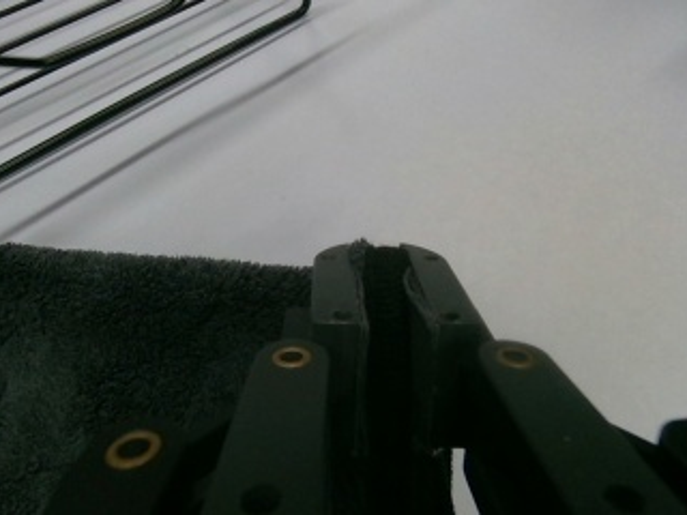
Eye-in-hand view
how far away is the spot at 445,462 from the camera in this shot
Answer in cm. around 8.2 cm
What distance separates the spot at 202,82 from the camera, in cm? around 20.7 cm
Next, the distance between the spot at 539,164 and the spot at 554,430. Answer in cm. around 17.0 cm
Does the spot at 501,219 lie beyond 10 cm of the camera? Return a boolean. true
I need to know which of the spot at 391,286 and the spot at 539,164 is farther from the camera. the spot at 539,164
Between the spot at 445,462 and the spot at 202,82, what's the distance, in cm? around 18.8 cm
